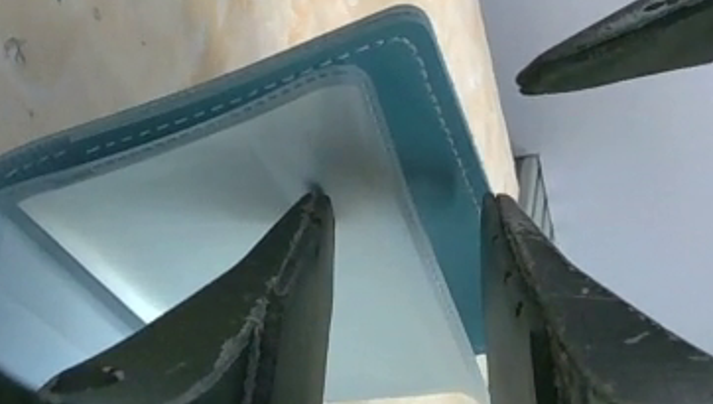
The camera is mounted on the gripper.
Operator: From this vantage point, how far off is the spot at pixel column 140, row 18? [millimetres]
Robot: 187
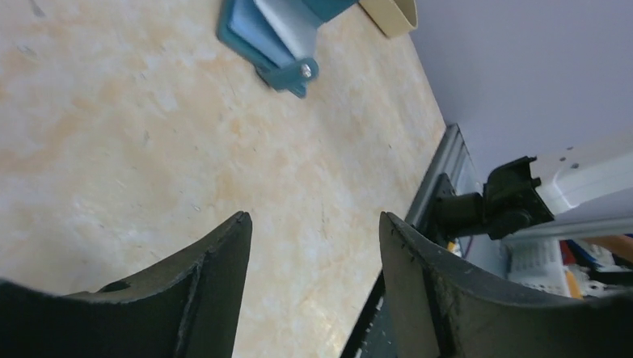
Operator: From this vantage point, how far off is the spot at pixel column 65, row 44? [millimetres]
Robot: 181
